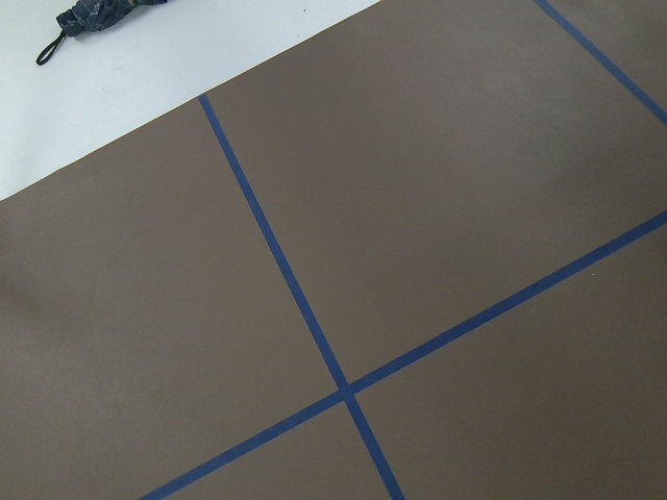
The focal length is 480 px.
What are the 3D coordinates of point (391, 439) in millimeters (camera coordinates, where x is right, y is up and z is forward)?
(48, -155, 404)

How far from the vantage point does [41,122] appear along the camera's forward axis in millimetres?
610

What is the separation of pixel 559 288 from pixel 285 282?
0.819 feet

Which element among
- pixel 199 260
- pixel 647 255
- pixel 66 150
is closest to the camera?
pixel 647 255

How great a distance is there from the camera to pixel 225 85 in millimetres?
575

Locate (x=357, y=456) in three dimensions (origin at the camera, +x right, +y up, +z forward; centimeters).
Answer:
(2.0, -17.0, 40.3)

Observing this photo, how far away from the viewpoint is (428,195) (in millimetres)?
481

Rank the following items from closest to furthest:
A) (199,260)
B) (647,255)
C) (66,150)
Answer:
(647,255), (199,260), (66,150)

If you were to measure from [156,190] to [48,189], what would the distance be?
13.9 centimetres

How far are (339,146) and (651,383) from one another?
1.173 feet

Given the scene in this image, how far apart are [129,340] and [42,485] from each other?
0.15m

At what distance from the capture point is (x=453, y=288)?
44.2cm

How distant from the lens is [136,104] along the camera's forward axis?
594 mm

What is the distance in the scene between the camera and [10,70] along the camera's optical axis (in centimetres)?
65.6

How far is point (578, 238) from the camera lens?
0.44 meters

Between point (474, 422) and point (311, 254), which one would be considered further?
point (311, 254)

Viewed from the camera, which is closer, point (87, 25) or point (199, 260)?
point (199, 260)

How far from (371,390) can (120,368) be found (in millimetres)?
243

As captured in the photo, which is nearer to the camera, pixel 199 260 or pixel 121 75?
pixel 199 260

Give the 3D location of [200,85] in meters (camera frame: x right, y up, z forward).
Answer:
(-0.162, 0.203, 0.589)

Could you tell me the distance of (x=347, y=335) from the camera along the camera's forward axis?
1.451ft

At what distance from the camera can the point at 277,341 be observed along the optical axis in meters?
0.45

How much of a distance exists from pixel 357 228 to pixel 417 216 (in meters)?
0.06
